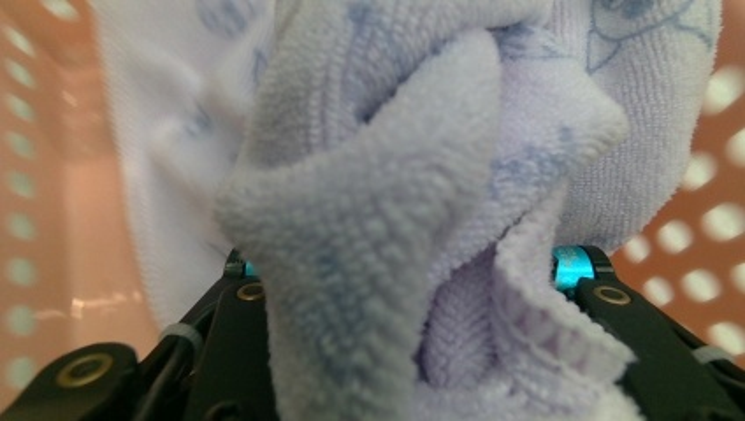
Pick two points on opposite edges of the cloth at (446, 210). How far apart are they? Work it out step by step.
True span: about 17.3 cm
Edge pixels: (130, 210), (654, 210)
Span in pixels = 654 - 130 = 524 px
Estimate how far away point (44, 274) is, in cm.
14.1
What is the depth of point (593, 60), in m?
0.08
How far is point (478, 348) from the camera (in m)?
0.06
